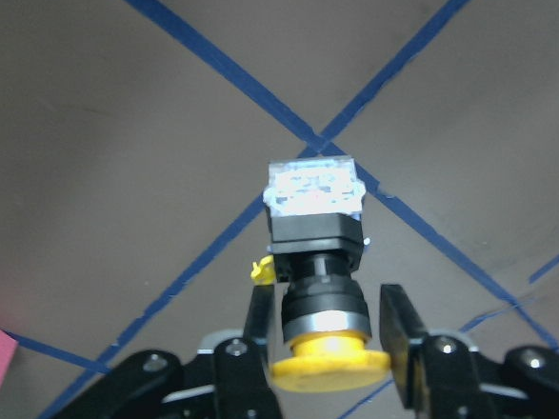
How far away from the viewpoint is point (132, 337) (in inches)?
12.92

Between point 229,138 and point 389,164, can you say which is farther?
point 389,164

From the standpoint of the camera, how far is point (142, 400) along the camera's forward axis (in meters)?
0.097

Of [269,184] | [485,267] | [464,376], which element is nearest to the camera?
[464,376]

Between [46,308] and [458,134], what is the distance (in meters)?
0.290

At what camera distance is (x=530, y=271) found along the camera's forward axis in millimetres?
365

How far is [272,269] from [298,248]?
2.2 centimetres

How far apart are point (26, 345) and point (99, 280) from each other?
0.078 metres

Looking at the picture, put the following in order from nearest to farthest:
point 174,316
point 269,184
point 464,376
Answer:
point 464,376, point 269,184, point 174,316

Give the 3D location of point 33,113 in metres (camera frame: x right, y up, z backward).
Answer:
(-0.124, 0.048, -0.228)

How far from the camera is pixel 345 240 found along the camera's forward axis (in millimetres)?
148

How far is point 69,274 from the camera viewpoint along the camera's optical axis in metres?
0.288

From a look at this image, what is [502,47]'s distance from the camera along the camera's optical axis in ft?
0.814

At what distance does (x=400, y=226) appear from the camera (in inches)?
12.28

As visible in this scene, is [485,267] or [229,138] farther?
[485,267]

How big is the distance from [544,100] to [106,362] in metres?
0.353

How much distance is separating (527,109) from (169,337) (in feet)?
0.958

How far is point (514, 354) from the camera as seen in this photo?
105mm

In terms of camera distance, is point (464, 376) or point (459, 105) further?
point (459, 105)

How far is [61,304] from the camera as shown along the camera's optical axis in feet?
0.986

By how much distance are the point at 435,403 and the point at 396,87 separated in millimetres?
204

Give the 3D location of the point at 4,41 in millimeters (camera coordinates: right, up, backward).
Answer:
(-127, 78, -208)

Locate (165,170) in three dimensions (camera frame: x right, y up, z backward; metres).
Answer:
(-0.065, 0.022, -0.258)
